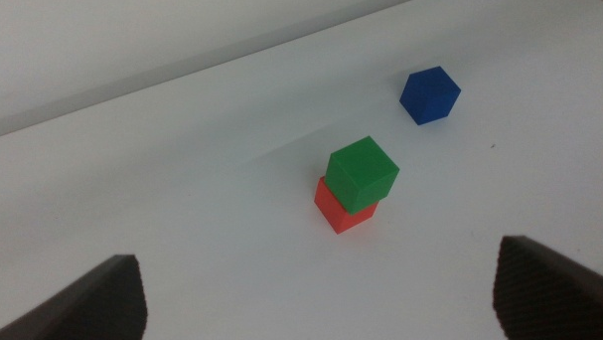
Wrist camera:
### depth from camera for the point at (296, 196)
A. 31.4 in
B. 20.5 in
B.

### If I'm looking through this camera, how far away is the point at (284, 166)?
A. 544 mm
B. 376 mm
A.

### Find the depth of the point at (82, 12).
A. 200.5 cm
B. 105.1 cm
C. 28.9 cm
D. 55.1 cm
D.

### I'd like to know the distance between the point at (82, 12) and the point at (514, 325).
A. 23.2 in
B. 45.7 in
A.

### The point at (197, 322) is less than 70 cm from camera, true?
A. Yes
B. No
A.

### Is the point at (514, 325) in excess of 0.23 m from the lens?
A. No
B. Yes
A.

